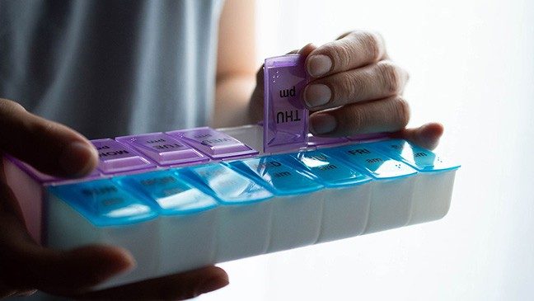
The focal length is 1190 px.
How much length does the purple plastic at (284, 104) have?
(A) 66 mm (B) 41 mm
B
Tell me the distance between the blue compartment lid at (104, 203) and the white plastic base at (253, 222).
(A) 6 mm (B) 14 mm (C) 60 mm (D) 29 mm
C
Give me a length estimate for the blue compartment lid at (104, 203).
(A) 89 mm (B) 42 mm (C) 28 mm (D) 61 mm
B
